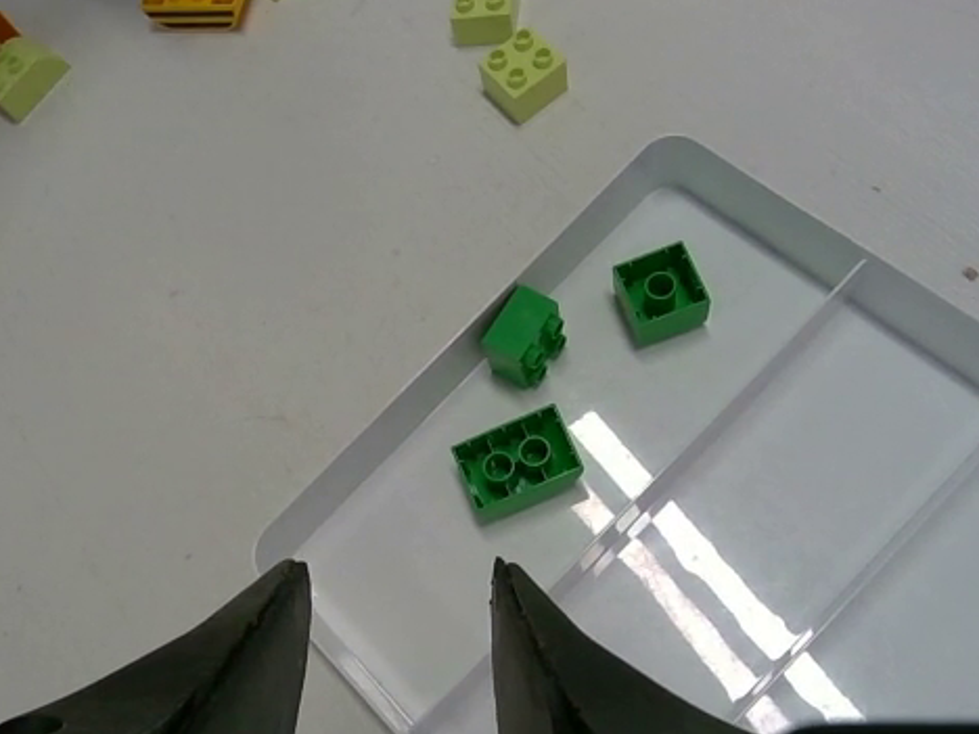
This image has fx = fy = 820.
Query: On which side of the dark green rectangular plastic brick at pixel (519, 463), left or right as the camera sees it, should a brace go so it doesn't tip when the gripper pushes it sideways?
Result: Right.
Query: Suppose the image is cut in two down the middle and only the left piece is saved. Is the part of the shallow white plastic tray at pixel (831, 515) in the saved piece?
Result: No.
